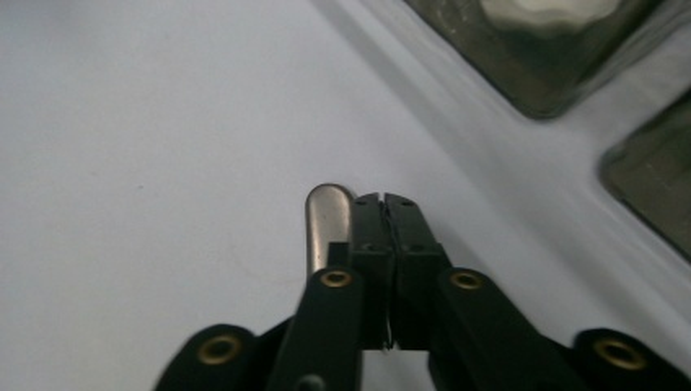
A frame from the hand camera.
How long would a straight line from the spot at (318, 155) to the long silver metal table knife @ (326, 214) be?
They're about 1.4 inches apart.
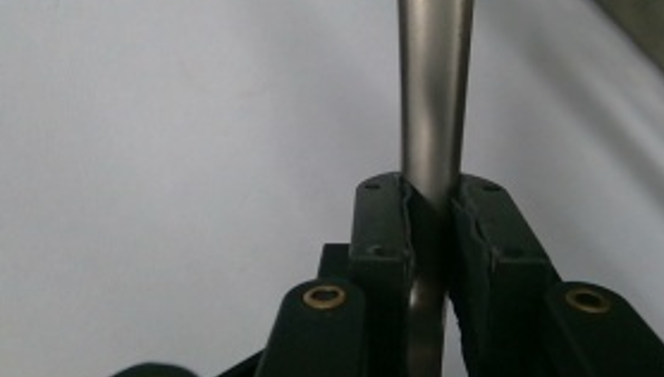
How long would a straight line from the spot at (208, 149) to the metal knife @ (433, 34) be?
They're about 3.9 inches apart.
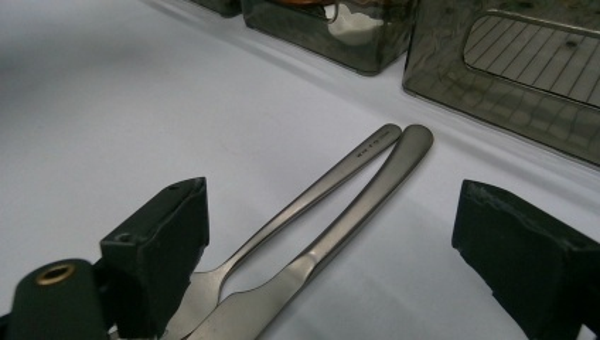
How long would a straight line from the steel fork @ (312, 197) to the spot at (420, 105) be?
They're about 4.0 inches apart.
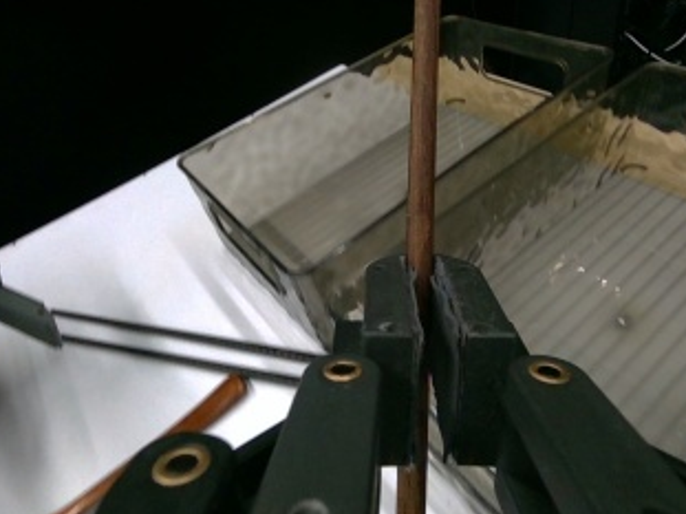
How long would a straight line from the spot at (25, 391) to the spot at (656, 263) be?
They're about 15.8 inches apart.
